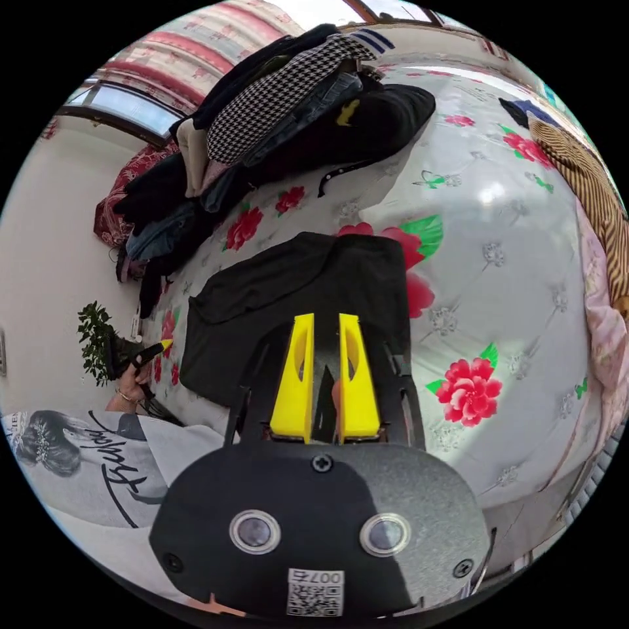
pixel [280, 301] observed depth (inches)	12.4
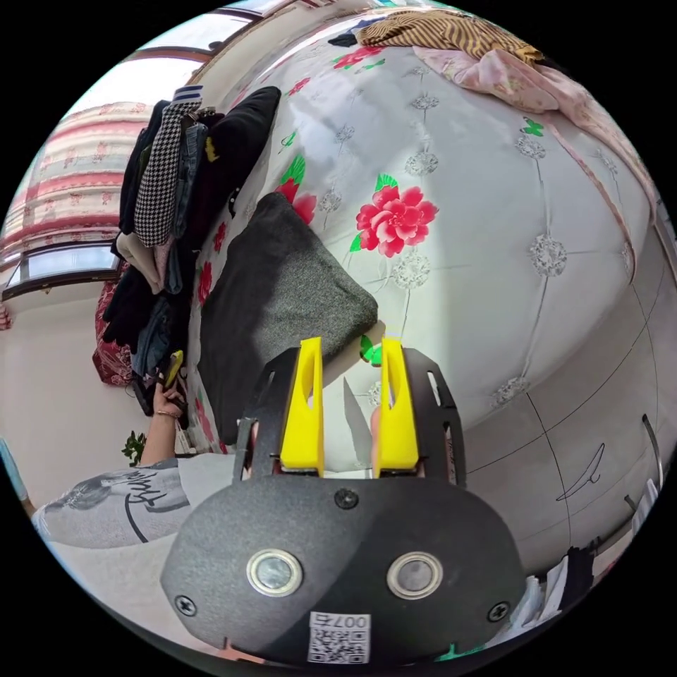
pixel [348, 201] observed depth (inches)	7.9
